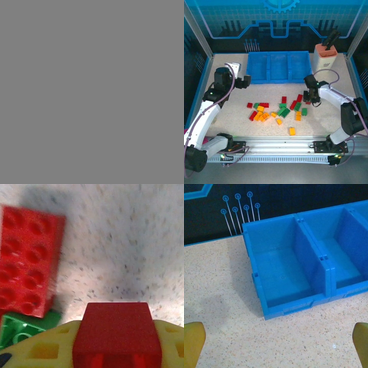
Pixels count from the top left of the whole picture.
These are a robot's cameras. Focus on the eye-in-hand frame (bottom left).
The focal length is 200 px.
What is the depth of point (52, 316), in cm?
13.3
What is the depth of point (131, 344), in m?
0.069
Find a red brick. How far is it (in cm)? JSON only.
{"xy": [116, 337], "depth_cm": 7.3}
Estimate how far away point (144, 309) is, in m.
0.094
